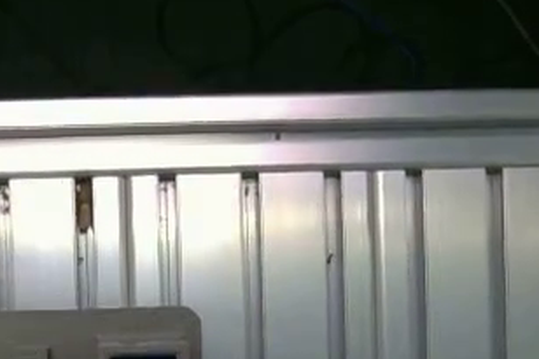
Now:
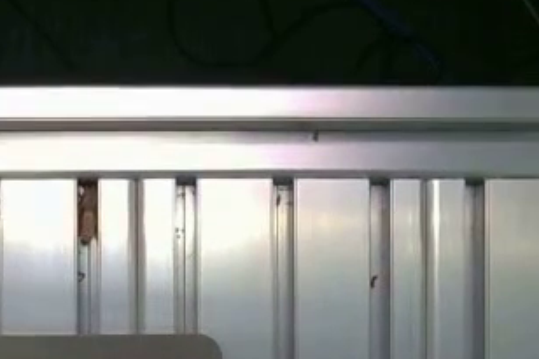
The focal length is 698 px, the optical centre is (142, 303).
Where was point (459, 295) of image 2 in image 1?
[402, 269]
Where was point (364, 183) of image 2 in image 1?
[319, 175]
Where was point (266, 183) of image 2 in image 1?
[236, 177]
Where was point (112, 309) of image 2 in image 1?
[107, 287]
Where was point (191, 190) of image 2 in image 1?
[172, 184]
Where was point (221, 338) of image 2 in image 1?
[200, 309]
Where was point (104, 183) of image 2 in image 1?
[97, 180]
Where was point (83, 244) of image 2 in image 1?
[81, 232]
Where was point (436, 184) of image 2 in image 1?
[380, 175]
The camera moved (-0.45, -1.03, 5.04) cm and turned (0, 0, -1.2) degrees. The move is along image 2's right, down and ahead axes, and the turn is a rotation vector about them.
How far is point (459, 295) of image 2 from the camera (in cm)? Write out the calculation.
Match in image 1: (402, 269)
Lens distortion: small
Without the rotation = (402, 269) rotated by (0, 0, 1.2) degrees = (403, 274)
Parallax in x = 403 − 459 = -56 px
Pixels from centre = 403 − 142 = 261 px
Depth = (focal length × move right − pixels from centre × move ahead) / parallax = (698 × (-0.45) − 261 × 5.04) / (-56) = (-314.1 − 1315.44) / (-56) = -1629.54 / (-56) = 29.1 cm
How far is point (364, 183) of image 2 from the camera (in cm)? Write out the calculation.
Match in image 1: (319, 175)
Lens distortion: small
Without the rotation = (319, 175) rotated by (0, 0, 1.2) degrees = (322, 179)
Parallax in x = 322 − 364 = -42 px
Pixels from centre = 322 − 142 = 180 px
Depth = (focal length × move right − pixels from centre × move ahead) / parallax = (698 × (-0.45) − 180 × 5.04) / (-42) = (-314.1 − 907.2) / (-42) = -1221.3 / (-42) = 29.1 cm
